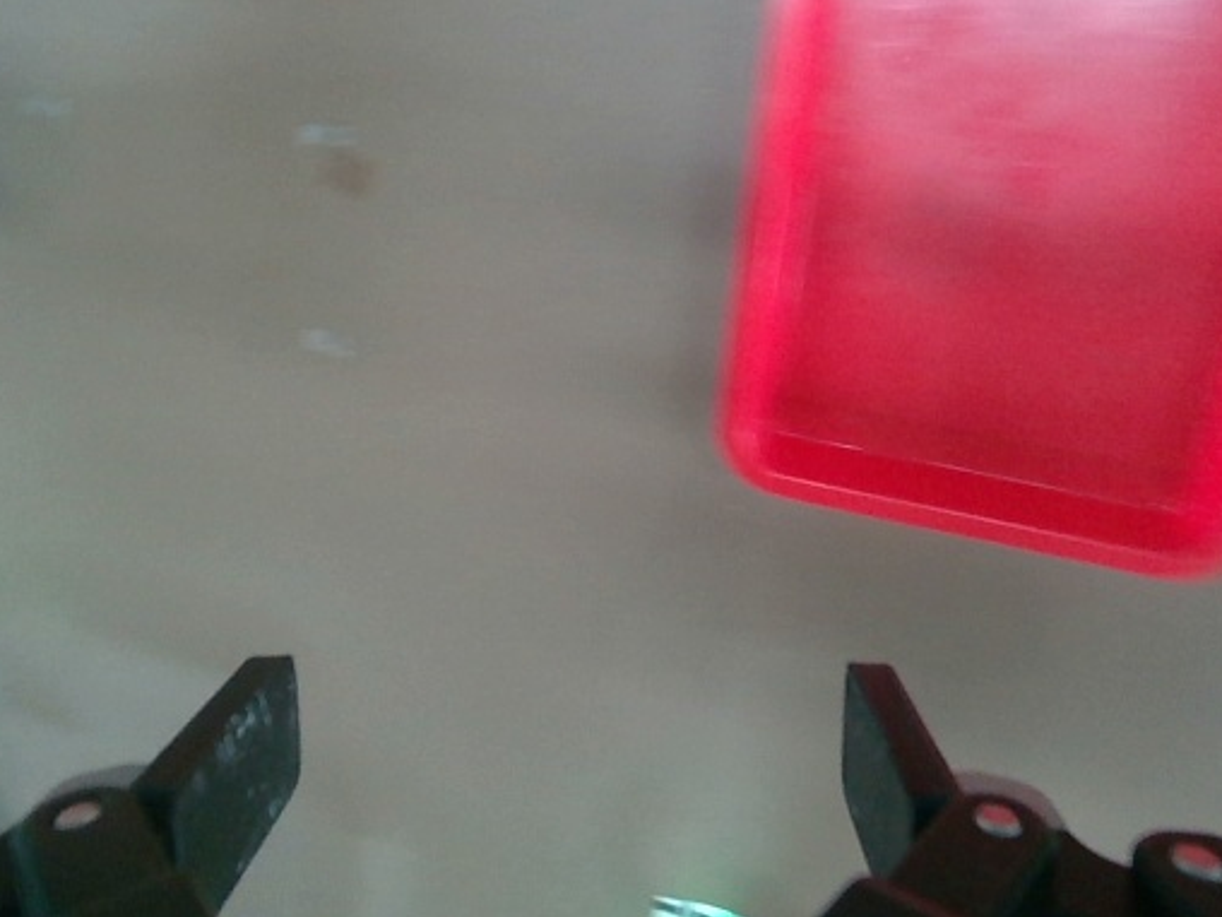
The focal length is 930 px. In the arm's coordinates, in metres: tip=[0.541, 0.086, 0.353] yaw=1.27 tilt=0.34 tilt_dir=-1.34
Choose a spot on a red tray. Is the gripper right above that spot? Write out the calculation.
Red tray: pixel (1078, 155)
Spot straight below the gripper: (814, 274)
Error right in the image ≈ 0.122 m
Error up in the image ≈ 0.064 m
Image right, in the arm's axes = (cos(yaw), sin(yaw)) = (cos(1.27), sin(1.27)) = (0.296, 0.955)
Image up, in the arm's axes = (-sin(yaw), cos(yaw)) = (-0.955, 0.296)
Move = error right · image right + error up · image up = 0.122 · (0.296, 0.955) + 0.064 · (-0.955, 0.296) = (-0.025, 0.135) m
Target = tip + move = (0.541, 0.086) + (-0.025, 0.135) = (0.516, 0.221) m
Length of the move = √((-0.025)² + 0.135²) = 0.137 m
Lined up (within 0.02 m)? 0.137 ≥ 0.02, so no
